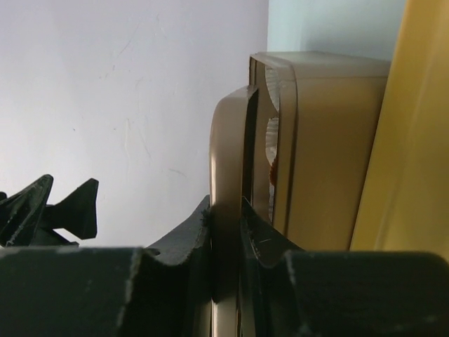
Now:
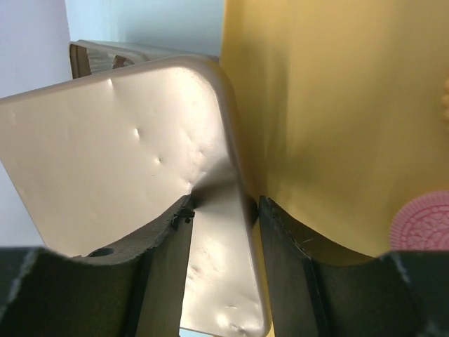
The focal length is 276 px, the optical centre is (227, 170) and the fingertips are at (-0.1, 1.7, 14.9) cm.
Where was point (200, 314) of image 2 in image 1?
out of view
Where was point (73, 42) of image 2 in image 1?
[253, 55]
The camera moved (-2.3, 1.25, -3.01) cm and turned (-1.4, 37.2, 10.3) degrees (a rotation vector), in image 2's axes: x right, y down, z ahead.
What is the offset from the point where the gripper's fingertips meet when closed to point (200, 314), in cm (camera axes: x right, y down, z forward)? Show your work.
Same point in image 1: out of view, so can't triangulate
Estimated depth ≈ 18.3 cm
Right of the camera = (x − centre x) × depth / focal length = (200 − 227) × 18.3 / 276 = -1.8 cm
Down from the camera = (y − centre y) × depth / focal length = (314 − 170) × 18.3 / 276 = 9.5 cm
From the fingertips = (right, down, depth) − fingertips = (-1.8, 9.5, 18.3) − (-0.1, 1.7, 14.9) = (-1.7, 7.8, 3.4) cm
Would the fingertips close on that exact spot? no
